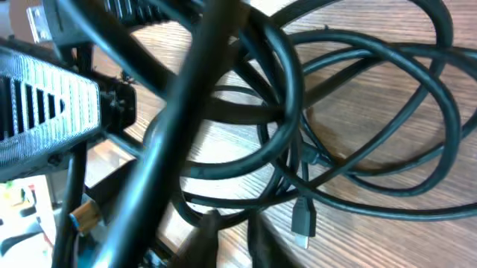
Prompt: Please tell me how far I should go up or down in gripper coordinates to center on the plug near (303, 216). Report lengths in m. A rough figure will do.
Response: down: 0.07 meters

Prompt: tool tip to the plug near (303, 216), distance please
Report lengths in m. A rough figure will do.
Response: about 0.12 meters

